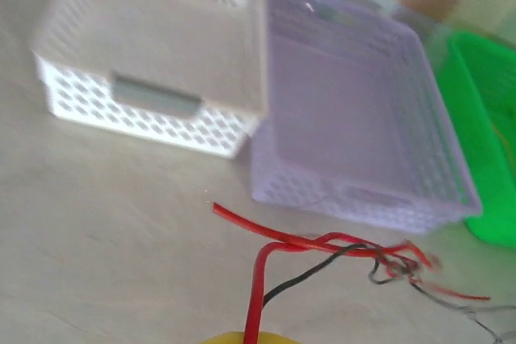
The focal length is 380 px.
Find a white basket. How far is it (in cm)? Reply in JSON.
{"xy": [152, 57], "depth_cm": 46.5}
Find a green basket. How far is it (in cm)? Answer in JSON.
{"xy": [501, 97], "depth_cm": 69.6}
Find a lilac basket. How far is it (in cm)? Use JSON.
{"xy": [355, 145], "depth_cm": 52.1}
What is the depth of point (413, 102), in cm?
54.6
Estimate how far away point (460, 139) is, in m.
0.533
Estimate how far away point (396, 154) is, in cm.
54.3
